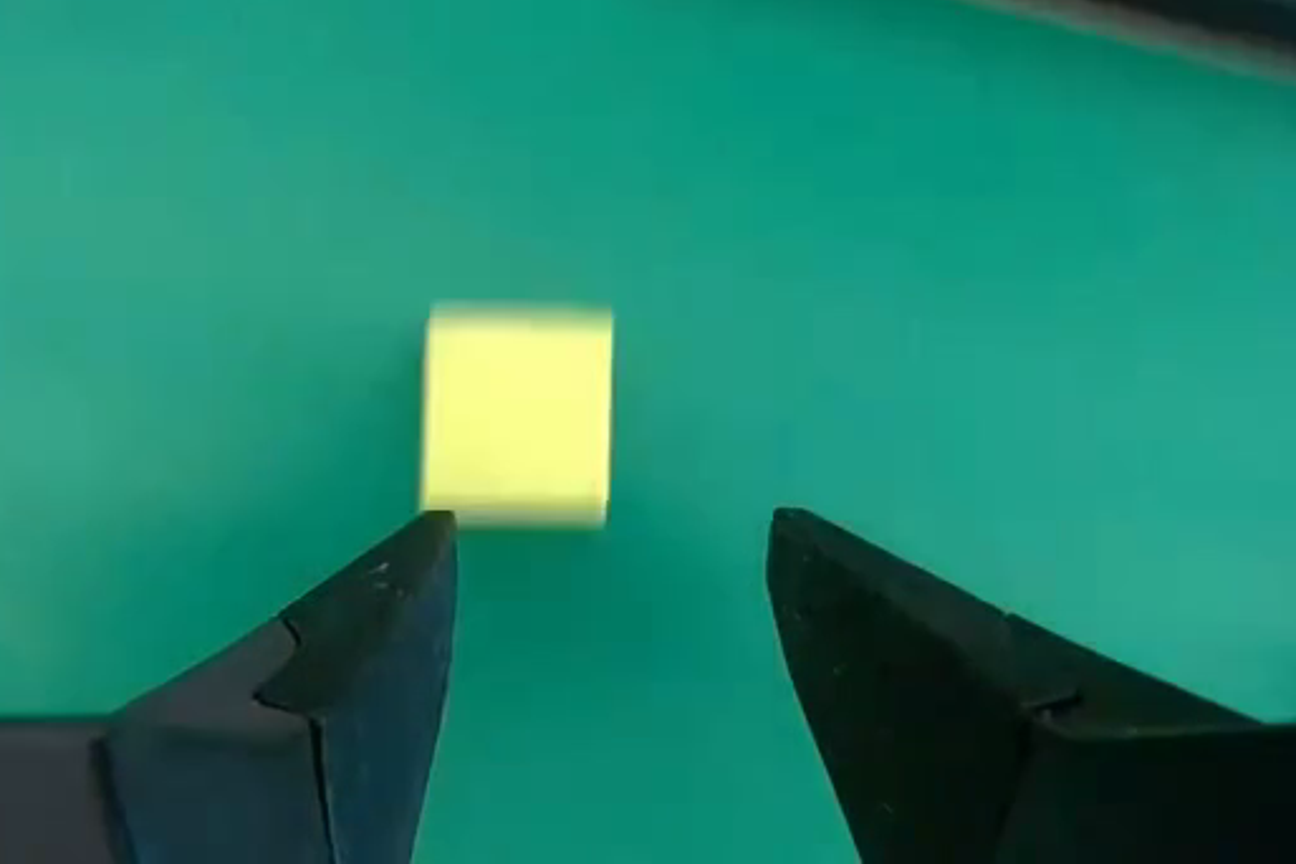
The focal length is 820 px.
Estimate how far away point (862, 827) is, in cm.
8.2
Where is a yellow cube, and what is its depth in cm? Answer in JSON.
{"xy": [519, 415], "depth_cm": 12.5}
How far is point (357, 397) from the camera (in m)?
0.14
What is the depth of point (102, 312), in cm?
12.8
